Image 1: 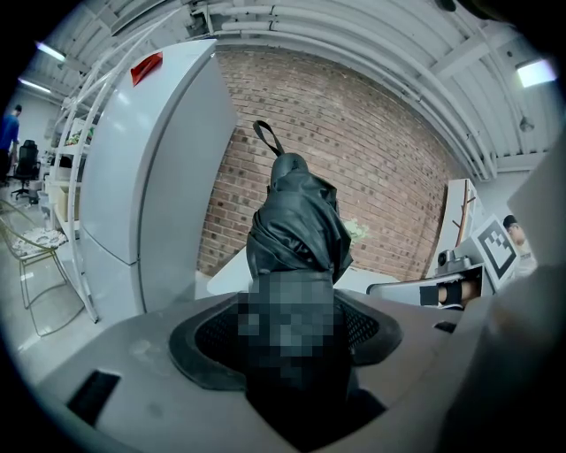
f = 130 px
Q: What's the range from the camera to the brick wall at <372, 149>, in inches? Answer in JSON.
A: {"estimate_in": 33.5}
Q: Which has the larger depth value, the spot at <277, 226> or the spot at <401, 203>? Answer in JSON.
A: {"estimate": "spot at <401, 203>"}
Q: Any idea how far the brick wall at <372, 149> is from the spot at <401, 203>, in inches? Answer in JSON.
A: {"estimate_in": 19.9}
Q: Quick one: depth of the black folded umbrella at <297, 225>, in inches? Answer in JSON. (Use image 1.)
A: {"estimate_in": 3.5}
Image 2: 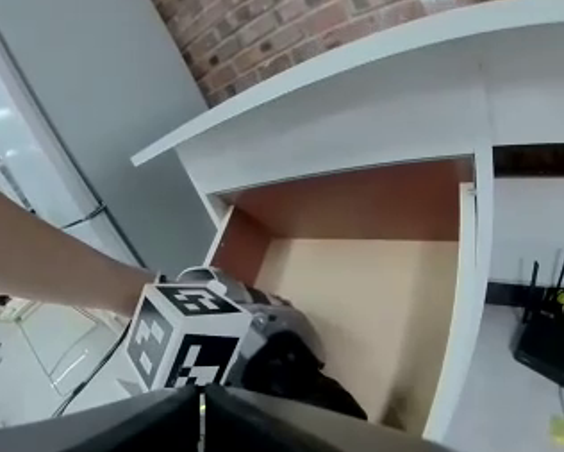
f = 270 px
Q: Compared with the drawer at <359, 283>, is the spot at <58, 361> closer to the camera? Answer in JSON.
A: {"estimate": false}
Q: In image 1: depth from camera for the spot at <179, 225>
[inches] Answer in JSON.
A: {"estimate_in": 21.2}
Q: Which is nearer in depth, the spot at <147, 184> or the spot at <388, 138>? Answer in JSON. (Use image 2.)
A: {"estimate": "spot at <388, 138>"}
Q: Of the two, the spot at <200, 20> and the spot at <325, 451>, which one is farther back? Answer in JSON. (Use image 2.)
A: {"estimate": "spot at <200, 20>"}
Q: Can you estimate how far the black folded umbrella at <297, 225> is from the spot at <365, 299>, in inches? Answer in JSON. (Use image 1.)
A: {"estimate_in": 2.7}
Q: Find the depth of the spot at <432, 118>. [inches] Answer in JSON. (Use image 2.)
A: {"estimate_in": 7.2}
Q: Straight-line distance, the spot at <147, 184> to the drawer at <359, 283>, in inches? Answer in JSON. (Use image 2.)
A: {"estimate_in": 21.8}
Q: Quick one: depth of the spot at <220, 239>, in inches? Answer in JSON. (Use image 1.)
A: {"estimate_in": 34.2}
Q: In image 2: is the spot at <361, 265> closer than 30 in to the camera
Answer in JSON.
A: {"estimate": true}
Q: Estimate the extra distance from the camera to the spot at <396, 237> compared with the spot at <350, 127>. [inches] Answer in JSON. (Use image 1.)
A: {"estimate_in": 5.1}
